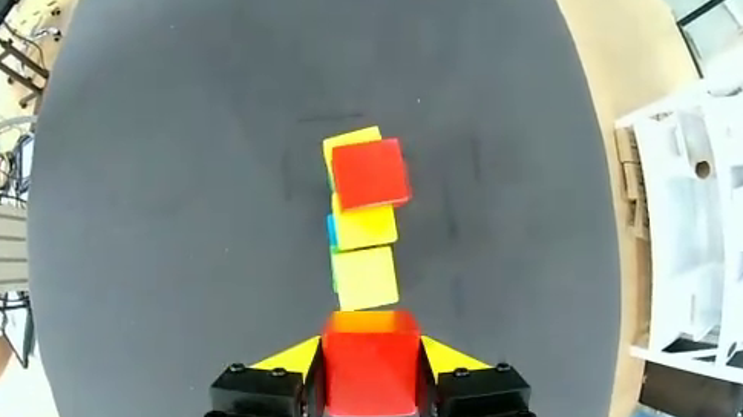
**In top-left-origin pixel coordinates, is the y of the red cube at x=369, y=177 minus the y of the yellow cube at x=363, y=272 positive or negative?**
Negative

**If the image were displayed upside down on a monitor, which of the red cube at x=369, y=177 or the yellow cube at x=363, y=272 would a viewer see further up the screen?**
The yellow cube

